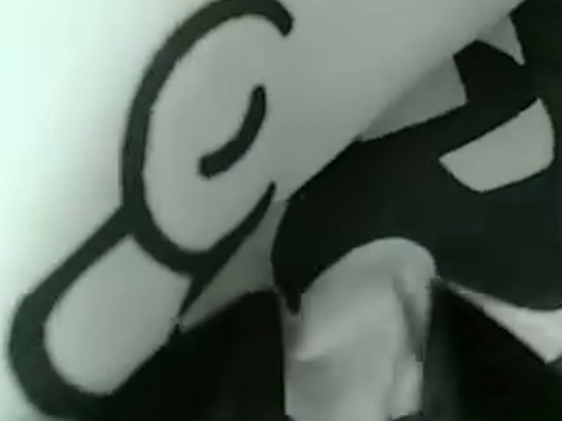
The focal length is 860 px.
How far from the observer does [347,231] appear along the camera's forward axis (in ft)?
0.402

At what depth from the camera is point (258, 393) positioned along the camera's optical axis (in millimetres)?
122

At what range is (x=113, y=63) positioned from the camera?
88mm

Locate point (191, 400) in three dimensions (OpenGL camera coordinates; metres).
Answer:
(-0.011, -0.023, -0.108)

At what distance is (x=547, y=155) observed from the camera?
0.401 feet

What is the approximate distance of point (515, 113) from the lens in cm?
11.9

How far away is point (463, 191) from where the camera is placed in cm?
12.2

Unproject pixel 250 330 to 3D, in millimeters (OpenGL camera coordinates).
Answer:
(-4, -17, -122)

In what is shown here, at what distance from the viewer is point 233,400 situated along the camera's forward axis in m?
0.113

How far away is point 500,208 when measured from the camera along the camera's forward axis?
12.3 cm

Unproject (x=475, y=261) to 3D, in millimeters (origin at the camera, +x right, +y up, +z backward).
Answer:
(29, -8, -126)

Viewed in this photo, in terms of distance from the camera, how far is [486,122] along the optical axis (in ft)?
0.389
